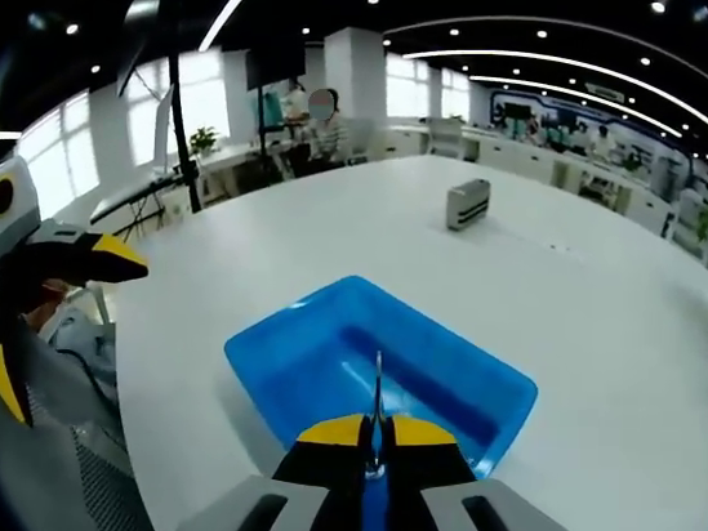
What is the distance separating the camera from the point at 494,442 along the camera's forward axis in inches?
3.86

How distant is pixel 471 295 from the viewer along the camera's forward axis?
0.274 meters

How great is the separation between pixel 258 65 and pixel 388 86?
12.592 ft

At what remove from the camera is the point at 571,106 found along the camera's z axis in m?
3.351

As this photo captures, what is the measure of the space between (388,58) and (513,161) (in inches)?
146.30

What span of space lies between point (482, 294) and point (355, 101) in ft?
12.797

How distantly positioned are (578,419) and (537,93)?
6.631 metres

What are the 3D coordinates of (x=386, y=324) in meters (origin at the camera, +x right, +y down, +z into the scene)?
(0.024, 0.045, 0.203)

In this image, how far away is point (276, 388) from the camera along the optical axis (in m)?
0.186

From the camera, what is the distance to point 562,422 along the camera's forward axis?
0.135 metres

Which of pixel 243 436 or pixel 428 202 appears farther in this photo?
pixel 428 202

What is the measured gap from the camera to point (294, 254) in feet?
1.225

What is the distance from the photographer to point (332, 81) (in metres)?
3.421

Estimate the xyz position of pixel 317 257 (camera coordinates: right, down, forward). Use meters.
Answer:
(-0.049, -0.011, 0.364)

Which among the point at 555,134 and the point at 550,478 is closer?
the point at 550,478

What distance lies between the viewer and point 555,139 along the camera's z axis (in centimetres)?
366.1

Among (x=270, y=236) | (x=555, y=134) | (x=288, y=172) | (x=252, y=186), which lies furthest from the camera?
(x=555, y=134)
